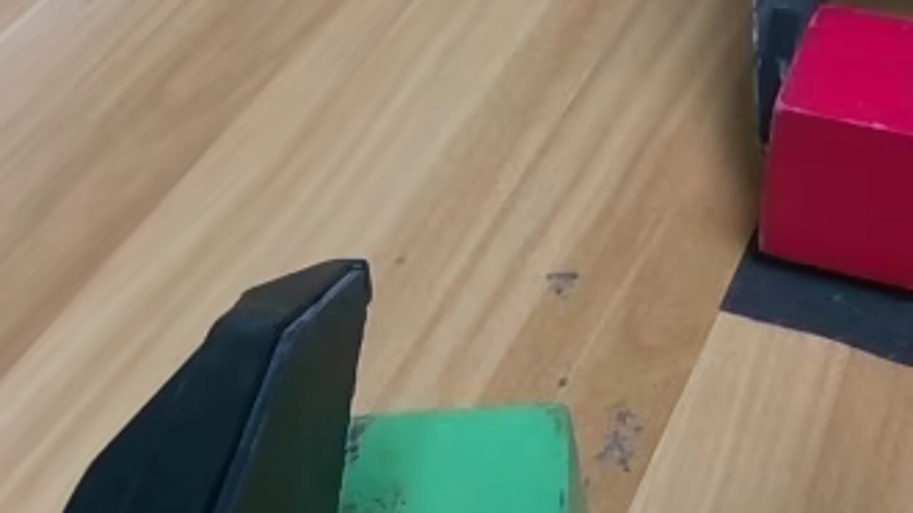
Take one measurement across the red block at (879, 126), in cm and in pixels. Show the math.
Actual size ≈ 5.3 cm
Edges: (848, 275), (901, 21)
Apparent size = √((901 - 848)² + (275 - 21)²) = 259 px
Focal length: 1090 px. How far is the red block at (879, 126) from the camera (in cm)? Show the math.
Depth = focal length × actual size / apparent size = 1090 × 5.3 / 259 = 22.3 cm
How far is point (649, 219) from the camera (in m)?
0.251
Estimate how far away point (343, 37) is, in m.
0.303
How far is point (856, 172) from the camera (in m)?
0.211
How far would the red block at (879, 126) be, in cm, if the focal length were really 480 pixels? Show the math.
Depth = focal length × actual size / apparent size = 480 × 5.3 / 259 = 9.8 cm
